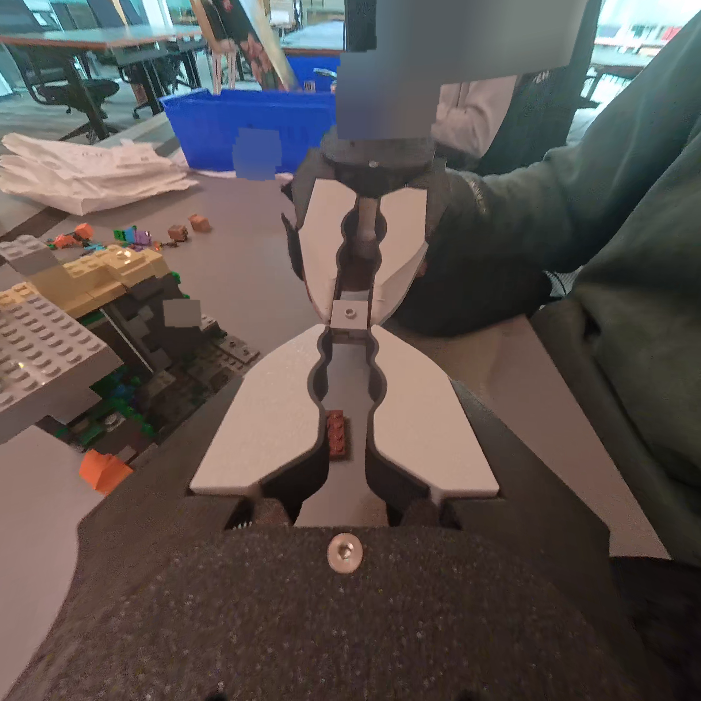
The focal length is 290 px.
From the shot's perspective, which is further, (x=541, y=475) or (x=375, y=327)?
(x=375, y=327)

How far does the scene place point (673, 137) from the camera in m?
0.217

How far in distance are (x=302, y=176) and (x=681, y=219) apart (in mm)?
238

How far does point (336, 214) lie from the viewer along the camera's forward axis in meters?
0.162

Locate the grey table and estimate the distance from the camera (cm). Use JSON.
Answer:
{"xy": [246, 242], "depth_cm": 37.4}

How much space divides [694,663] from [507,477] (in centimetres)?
15.7

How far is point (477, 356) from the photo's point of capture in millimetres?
256

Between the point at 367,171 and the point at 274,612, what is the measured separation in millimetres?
200

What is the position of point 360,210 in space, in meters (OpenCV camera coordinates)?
(0.007, -0.094, 0.197)

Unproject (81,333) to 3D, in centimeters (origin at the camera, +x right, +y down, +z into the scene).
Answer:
(-11.9, -0.8, 13.0)

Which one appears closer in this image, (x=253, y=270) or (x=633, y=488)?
(x=633, y=488)

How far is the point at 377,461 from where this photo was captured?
0.229 ft

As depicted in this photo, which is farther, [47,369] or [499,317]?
[499,317]

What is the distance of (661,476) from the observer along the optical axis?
0.564ft

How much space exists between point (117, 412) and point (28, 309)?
69 millimetres

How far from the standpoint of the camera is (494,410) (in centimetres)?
22.1

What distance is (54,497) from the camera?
17.5 cm

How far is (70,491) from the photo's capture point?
0.177 m
